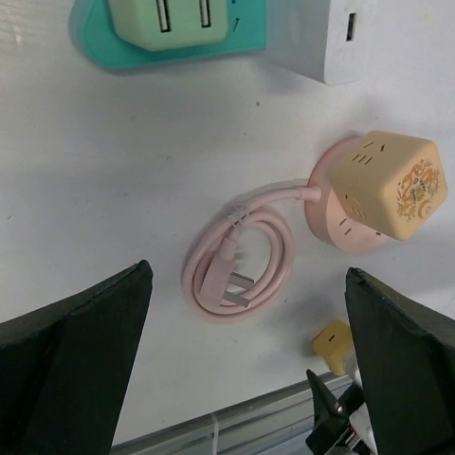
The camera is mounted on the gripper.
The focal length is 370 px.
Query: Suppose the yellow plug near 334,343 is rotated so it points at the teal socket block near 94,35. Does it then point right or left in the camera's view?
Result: left
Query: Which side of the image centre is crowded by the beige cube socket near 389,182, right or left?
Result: right
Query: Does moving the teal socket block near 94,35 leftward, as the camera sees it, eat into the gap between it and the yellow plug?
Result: no
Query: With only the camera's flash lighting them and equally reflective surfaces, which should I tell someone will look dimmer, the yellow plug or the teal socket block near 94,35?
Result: the yellow plug
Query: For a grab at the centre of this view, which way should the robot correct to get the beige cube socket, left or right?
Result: right
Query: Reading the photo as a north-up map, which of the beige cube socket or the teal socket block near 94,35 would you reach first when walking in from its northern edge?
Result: the teal socket block
